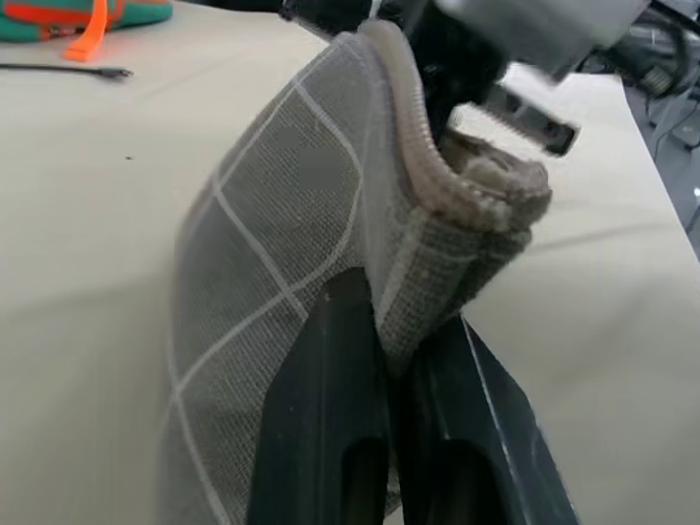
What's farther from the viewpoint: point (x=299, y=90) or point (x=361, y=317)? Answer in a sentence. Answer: Comparing how far point (x=299, y=90) and point (x=361, y=317) are from the camera, the farther is point (x=299, y=90).
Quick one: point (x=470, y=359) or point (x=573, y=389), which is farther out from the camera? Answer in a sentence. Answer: Of point (x=573, y=389) and point (x=470, y=359), the one farther from the camera is point (x=573, y=389).
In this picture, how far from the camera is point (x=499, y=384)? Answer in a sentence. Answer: The image puts point (x=499, y=384) at a depth of 6.3 centimetres.
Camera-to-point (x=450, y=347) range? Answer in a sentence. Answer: The camera sees point (x=450, y=347) at a depth of 6.6 centimetres.
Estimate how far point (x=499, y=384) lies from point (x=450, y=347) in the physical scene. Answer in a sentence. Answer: Taking depth into account, point (x=450, y=347) and point (x=499, y=384) are 0.7 centimetres apart.
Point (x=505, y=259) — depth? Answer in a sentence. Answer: The depth of point (x=505, y=259) is 6.3 centimetres.
